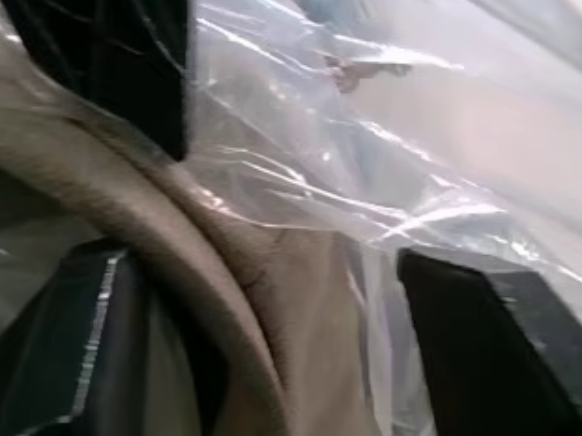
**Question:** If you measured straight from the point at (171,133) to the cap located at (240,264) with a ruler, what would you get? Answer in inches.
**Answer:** around 0.8 inches

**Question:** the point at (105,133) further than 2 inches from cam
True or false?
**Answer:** true

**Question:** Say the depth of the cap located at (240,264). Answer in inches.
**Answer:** around 4.1 inches

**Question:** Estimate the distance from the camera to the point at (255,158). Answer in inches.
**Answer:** around 4.5 inches

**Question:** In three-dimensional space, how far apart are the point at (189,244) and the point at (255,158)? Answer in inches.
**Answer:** around 0.9 inches

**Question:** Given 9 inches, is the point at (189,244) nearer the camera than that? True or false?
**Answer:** true

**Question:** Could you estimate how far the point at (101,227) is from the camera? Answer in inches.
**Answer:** around 3.8 inches

